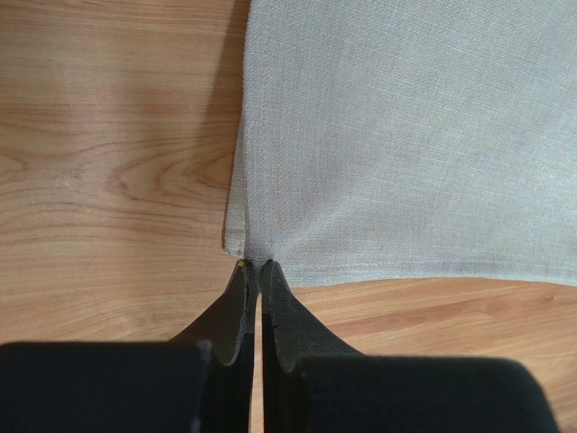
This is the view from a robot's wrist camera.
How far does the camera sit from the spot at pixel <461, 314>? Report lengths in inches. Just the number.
11.0
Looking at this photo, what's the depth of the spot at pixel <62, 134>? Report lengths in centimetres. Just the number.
14.8
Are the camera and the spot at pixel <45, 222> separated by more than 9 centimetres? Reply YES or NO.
YES
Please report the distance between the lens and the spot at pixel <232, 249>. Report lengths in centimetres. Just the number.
19.7
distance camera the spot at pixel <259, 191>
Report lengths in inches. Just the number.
7.2
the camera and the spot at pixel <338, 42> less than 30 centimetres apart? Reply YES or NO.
YES
